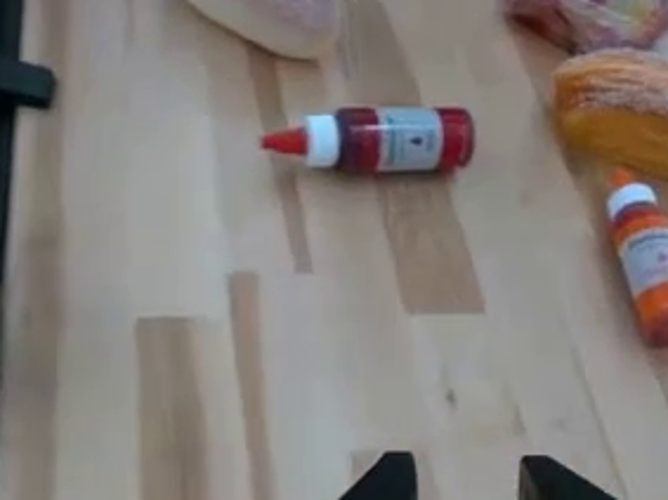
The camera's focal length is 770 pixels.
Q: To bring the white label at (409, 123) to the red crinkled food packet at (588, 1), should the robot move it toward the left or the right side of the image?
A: Right.
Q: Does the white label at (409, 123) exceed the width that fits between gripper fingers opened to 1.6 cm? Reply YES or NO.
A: YES.
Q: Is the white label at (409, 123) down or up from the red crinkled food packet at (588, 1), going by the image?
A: Down.
